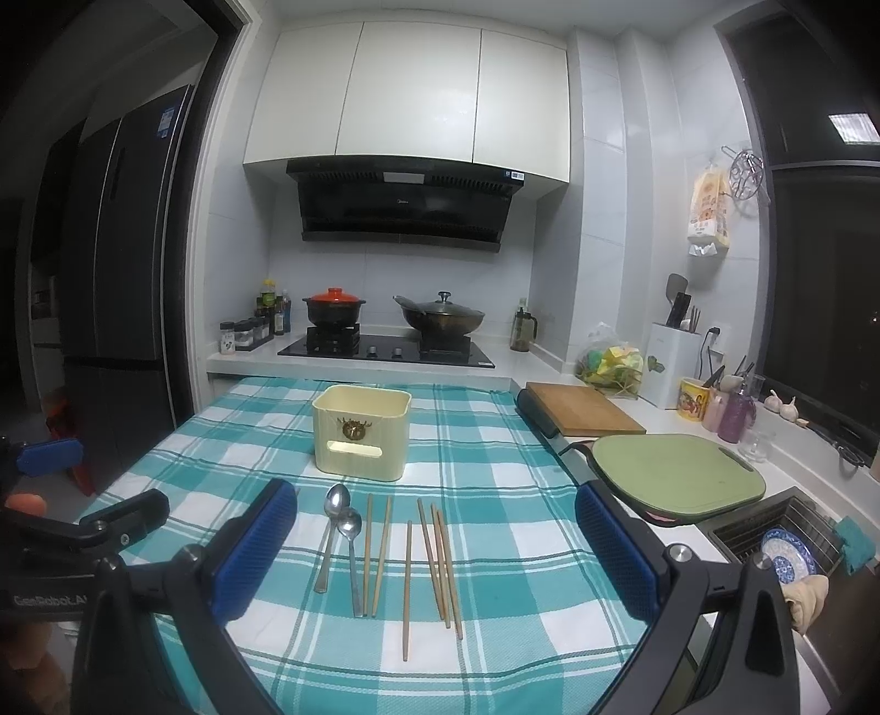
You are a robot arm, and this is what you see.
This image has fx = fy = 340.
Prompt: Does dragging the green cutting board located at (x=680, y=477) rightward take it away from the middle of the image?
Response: yes

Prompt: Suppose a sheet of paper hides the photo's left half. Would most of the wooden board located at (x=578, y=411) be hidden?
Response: no

